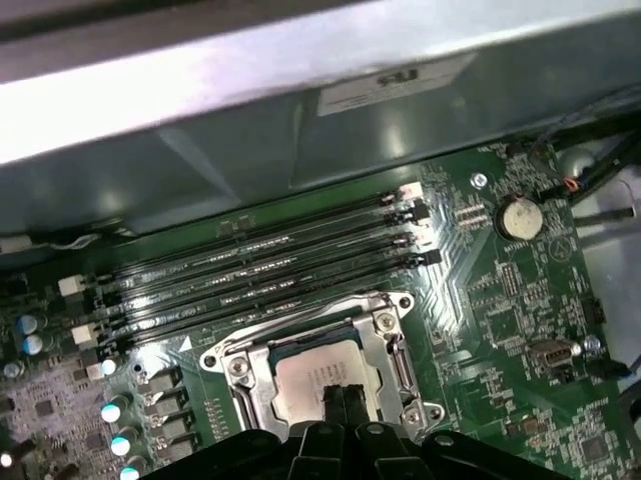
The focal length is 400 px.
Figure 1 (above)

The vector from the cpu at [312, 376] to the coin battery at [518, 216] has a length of 12.4 centimetres.
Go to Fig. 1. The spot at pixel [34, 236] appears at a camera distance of 13.9 centimetres.
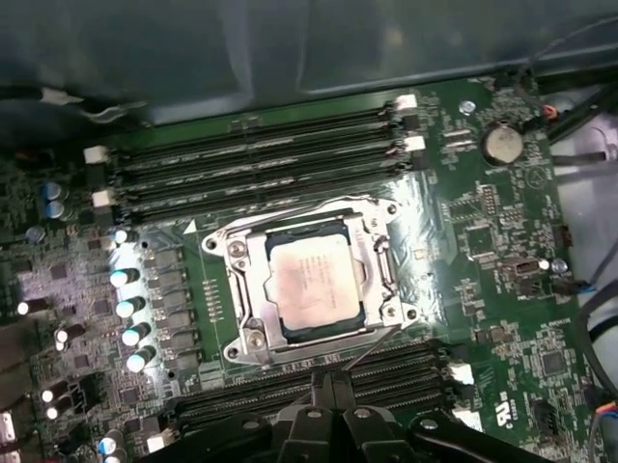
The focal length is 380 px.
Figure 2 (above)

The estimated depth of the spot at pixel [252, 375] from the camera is 19.4 centimetres.
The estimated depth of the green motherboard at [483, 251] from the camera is 20.8 centimetres.
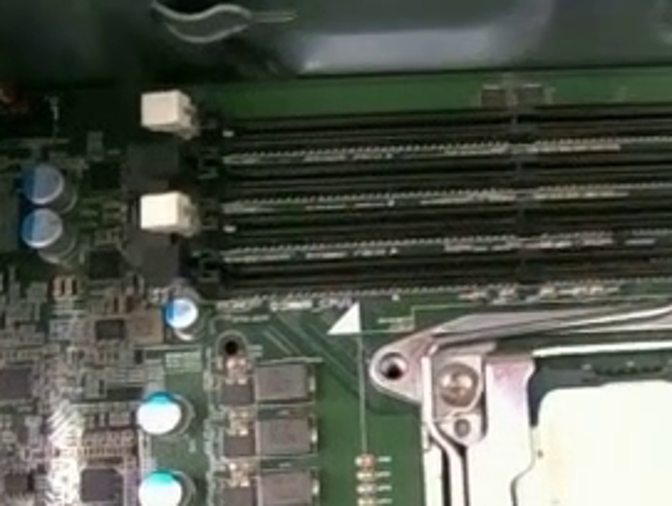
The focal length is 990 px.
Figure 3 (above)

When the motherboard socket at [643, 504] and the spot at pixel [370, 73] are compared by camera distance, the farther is the spot at pixel [370, 73].
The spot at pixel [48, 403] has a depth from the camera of 20.3 centimetres.
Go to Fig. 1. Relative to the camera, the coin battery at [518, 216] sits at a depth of 19.1 centimetres.
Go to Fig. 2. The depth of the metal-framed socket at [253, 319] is 19.3 centimetres.
